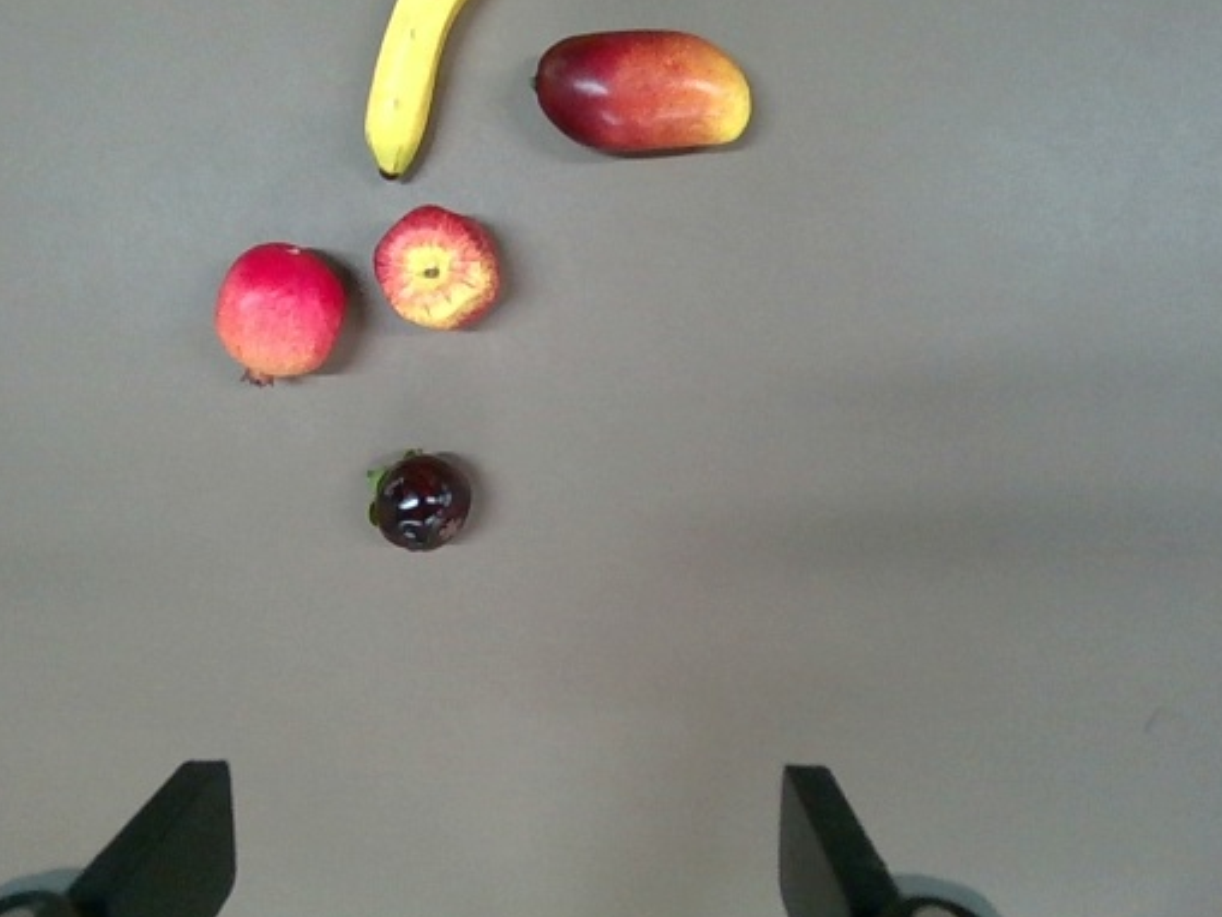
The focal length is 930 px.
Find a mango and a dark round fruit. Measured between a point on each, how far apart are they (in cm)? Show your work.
Mango: at (642, 90), depth ≈ 50.7 cm
Dark round fruit: at (421, 500), depth ≈ 56.8 cm
Difference across the image ≈ 26.1 cm
Depth difference = 56.8 - 50.7 = 6.1 cm
Total distance = √(difference across the image² + depth difference²) = √(26.1² + 6.1²) = 26.8 cm
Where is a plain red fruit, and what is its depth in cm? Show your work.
Location: (284, 313)
Edges: (268, 380), (294, 245)
Apparent span = √((294 - 268)² + (380 - 245)²) = 137 px
Actual span ≈ 8.1 cm
Depth = focal length × actual span / apparent span = 930 × 8.1 / 137 = 55.0 cm
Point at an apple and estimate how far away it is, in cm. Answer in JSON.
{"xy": [438, 270], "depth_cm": 52.6}
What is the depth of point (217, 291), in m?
0.601
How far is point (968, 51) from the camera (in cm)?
53.9
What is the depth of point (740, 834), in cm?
64.9
